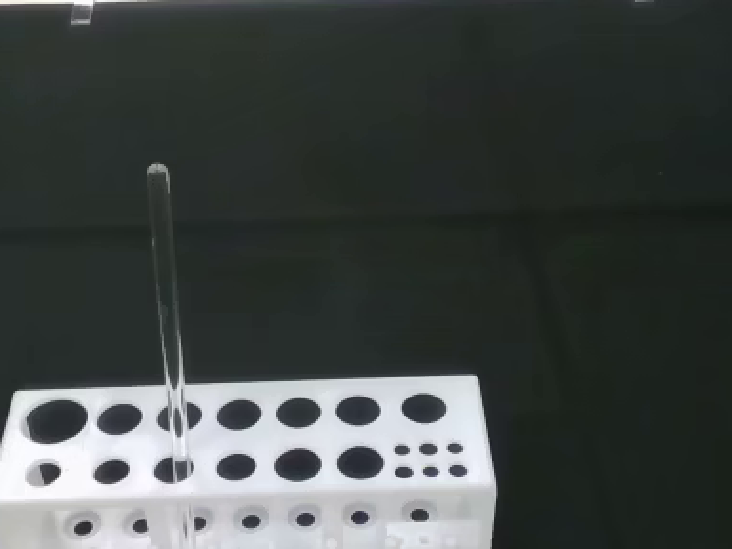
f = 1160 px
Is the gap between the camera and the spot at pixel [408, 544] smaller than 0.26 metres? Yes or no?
No.

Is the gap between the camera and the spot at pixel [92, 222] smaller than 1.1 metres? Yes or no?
Yes.

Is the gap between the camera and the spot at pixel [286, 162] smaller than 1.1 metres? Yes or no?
Yes.

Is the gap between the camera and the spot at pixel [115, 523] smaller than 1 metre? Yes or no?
Yes.

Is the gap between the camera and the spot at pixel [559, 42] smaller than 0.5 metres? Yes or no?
No.

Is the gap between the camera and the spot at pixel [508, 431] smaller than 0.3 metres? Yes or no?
No.

